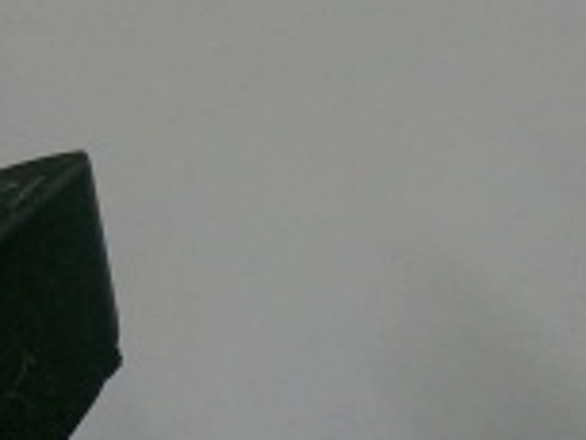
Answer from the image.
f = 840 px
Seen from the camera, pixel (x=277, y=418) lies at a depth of 14.7 cm.
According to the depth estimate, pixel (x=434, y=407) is 13.7 cm from the camera.
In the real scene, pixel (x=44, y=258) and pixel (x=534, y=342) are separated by 8.5 cm, point to point.
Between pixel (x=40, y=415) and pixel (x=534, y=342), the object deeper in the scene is pixel (x=534, y=342).
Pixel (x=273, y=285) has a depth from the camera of 16.6 cm.
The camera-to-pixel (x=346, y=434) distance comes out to 14.0 cm.
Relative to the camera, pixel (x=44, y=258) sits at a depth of 8.3 cm.
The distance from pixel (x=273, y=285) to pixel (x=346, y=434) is 3.6 cm.
